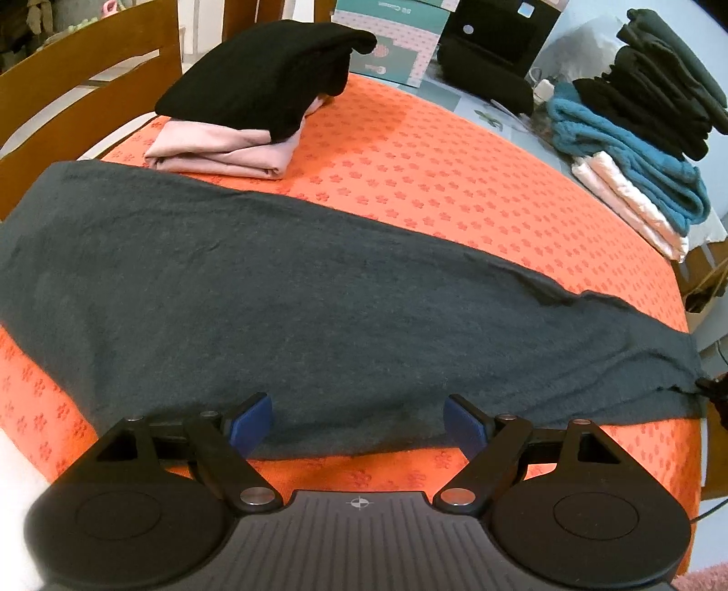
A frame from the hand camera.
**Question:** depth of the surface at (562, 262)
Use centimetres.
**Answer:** 32.1cm

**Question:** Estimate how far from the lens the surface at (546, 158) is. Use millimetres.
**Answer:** 457mm

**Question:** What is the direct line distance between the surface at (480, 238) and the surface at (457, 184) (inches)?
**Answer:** 3.0in

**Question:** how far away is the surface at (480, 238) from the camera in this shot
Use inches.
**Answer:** 11.7in

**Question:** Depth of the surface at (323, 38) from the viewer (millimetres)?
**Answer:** 246mm

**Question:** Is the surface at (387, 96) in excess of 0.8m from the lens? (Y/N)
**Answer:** N

